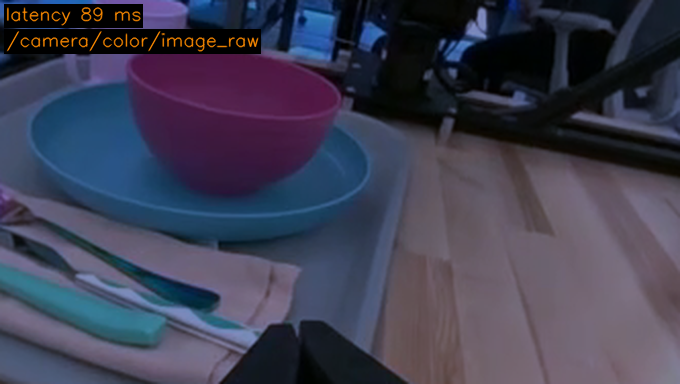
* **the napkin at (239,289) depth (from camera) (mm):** 376
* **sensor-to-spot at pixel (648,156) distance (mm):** 769
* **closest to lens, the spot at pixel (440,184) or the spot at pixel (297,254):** spot at pixel (297,254)
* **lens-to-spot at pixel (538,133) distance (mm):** 764
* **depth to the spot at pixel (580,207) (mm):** 622
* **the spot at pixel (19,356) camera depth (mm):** 287
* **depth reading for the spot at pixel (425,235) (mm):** 504
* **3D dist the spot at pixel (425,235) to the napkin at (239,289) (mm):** 177
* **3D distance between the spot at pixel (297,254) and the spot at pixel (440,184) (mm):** 205
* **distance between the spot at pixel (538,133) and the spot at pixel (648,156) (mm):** 119
